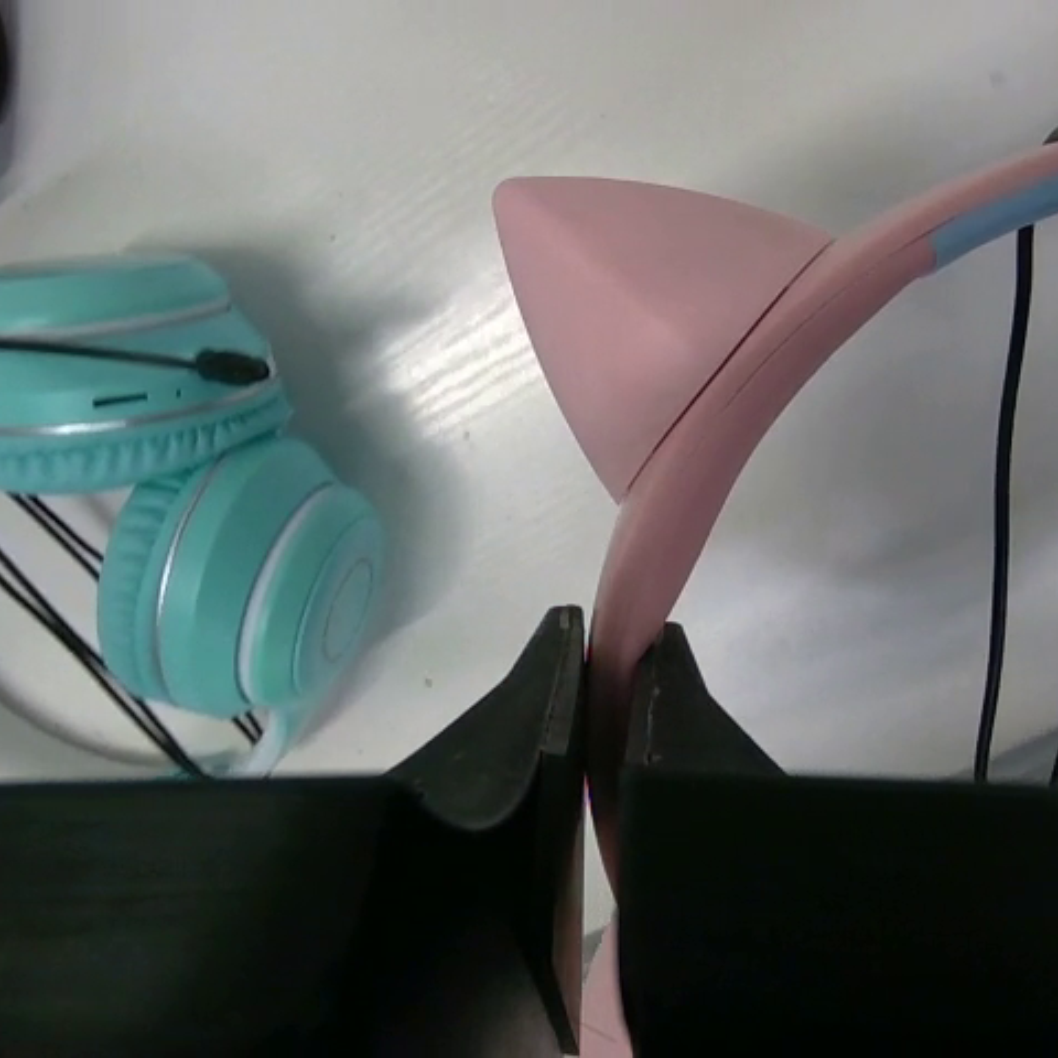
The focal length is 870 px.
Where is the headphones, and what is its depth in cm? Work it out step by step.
Location: (104, 373)
Edges: (9, 267), (327, 690)
Span in the image = sqrt((327 - 9)^2 + (690 - 267)^2) = 529 px
Actual span: about 13.4 cm
Distance = focal length * actual span / span in the image = 870 * 13.4 / 529 = 22.0 cm
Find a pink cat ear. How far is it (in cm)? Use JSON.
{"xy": [642, 281], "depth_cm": 11.9}
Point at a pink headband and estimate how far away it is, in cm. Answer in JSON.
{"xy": [682, 309], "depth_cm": 11.7}
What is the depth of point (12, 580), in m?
0.260
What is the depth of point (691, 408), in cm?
11.8
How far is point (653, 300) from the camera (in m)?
0.118
